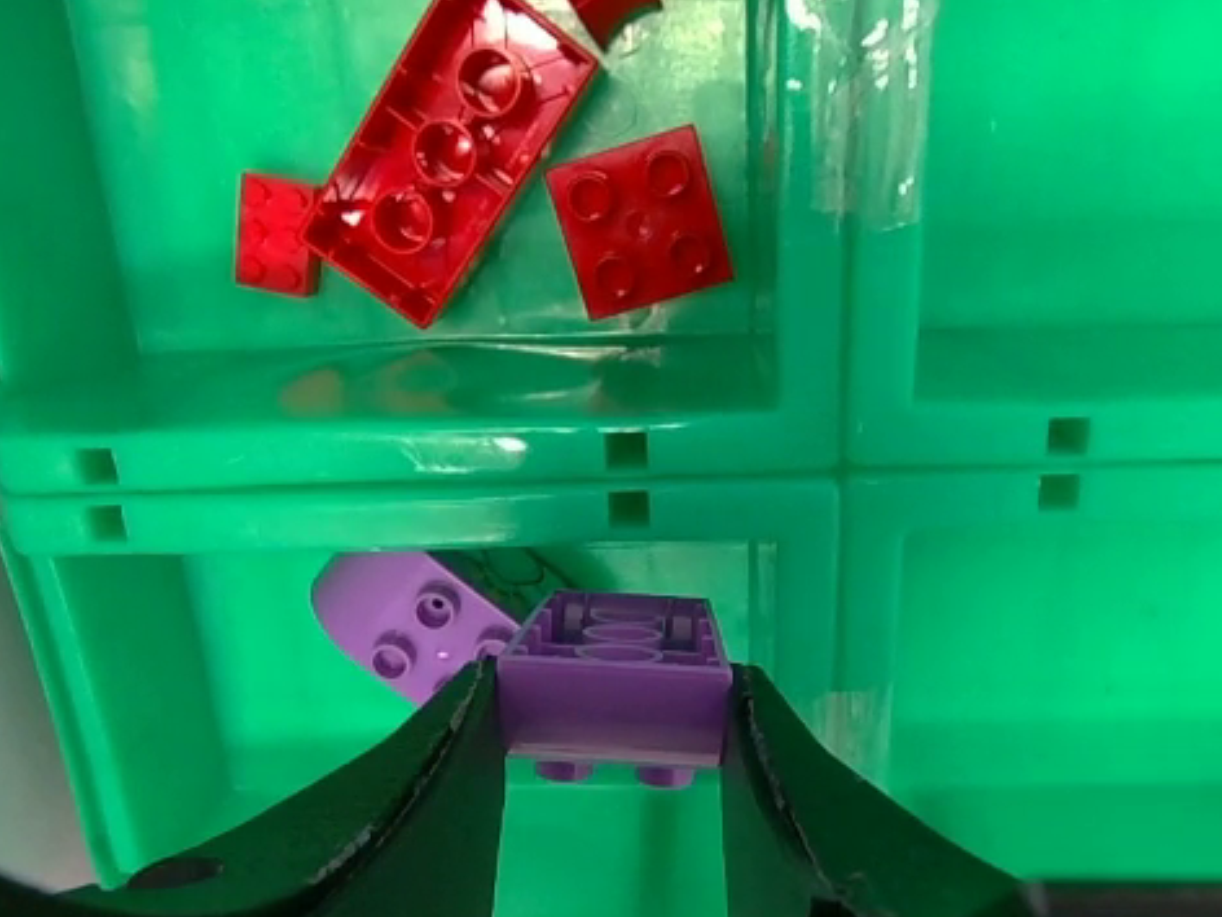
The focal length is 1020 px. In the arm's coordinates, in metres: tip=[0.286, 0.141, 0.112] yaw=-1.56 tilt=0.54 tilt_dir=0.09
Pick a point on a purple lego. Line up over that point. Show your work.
Purple lego: at (604, 674)
Spot straight below the gripper: (616, 683)
Error right in the picture ≈ 0.000 m
Error up in the picture ≈ 0.007 m
Picture right, in the arm's axes = (cos(yaw), sin(yaw)) = (cos(-1.56), sin(-1.56)) = (0.011, -1.000)
Picture up, in the arm's axes = (-sin(yaw), cos(yaw)) = (1.000, 0.011)
Move = error right * picture right + error up * picture up = 0.000 * (0.011, -1.000) + 0.007 * (1.000, 0.011) = (0.007, 0.000) m
Target = tip + move = (0.286, 0.141) + (0.007, 0.000) = (0.293, 0.141) m
Distance to move = sqrt(0.007^2 + 0.000^2) = 0.007 m
Lined up to begin with (within 0.02 m)? 0.007 < 0.02, so yes
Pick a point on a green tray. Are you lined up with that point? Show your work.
Green tray: at (81, 89)
Spot straight below the gripper: (616, 683)
Error right in the picture ≈ -0.124 m
Error up in the picture ≈ 0.088 m
Picture right, in the arm's axes = (cos(yaw), sin(yaw)) = (cos(-1.56), sin(-1.56)) = (0.011, -1.000)
Picture up, in the arm's axes = (-sin(yaw), cos(yaw)) = (1.000, 0.011)
Move = error right * picture right + error up * picture up = -0.124 * (0.011, -1.000) + 0.088 * (1.000, 0.011) = (0.087, 0.125) m
Target = tip + move = (0.286, 0.141) + (0.087, 0.125) = (0.373, 0.266) m
Distance to move = sqrt(0.087^2 + 0.125^2) = 0.152 m
Lined up (within 0.02 m)? 0.152 >= 0.02, so no
